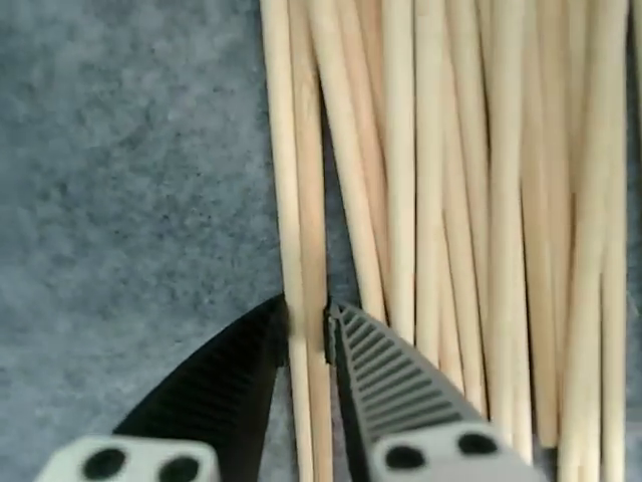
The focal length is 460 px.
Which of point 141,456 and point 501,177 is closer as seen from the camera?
point 141,456

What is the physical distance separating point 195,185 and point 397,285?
0.065 metres

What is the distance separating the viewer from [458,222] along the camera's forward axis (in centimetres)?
13.0

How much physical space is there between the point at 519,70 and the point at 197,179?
0.088 metres

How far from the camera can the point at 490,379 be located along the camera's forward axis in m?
0.145

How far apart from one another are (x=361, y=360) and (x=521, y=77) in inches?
3.12

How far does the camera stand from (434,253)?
0.131m

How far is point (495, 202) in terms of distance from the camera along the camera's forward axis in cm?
12.5

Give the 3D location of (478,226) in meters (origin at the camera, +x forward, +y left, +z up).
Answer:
(0.130, -0.048, 0.003)

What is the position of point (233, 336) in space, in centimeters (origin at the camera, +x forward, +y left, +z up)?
(11.1, 1.9, -2.5)

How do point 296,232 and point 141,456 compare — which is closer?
point 141,456

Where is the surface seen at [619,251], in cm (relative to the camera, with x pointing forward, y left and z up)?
(12.6, -8.5, -0.4)

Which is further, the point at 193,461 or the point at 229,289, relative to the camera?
the point at 229,289

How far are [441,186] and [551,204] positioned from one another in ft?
0.102

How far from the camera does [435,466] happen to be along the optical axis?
0.236ft

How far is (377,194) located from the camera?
13.0 cm

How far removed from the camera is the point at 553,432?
0.497 feet

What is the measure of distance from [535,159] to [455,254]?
0.033m

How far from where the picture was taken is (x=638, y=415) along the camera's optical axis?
154 mm

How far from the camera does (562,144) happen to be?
0.399 ft

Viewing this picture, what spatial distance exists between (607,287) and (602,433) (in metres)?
0.054
